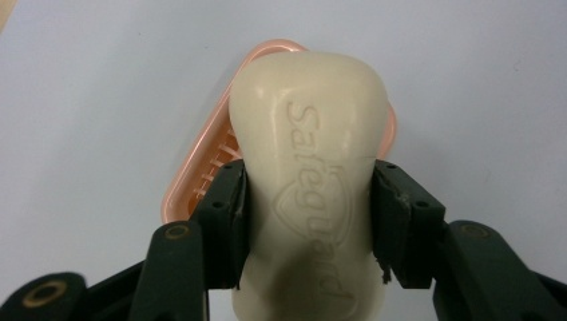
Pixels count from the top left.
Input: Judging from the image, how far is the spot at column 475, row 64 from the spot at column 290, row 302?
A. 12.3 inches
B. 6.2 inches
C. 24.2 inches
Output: B
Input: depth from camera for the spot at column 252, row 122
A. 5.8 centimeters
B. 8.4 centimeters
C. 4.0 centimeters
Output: B
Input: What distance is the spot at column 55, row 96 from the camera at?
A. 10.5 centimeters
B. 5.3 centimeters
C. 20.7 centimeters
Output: C
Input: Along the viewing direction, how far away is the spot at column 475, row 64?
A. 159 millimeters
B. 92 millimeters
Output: A
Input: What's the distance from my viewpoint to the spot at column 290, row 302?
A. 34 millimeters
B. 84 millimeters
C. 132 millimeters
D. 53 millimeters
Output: B
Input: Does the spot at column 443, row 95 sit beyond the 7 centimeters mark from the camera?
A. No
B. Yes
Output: B
